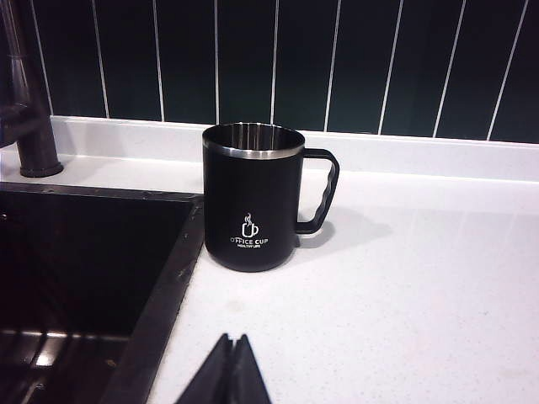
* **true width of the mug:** 112 mm.
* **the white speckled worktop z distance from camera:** 333 mm.
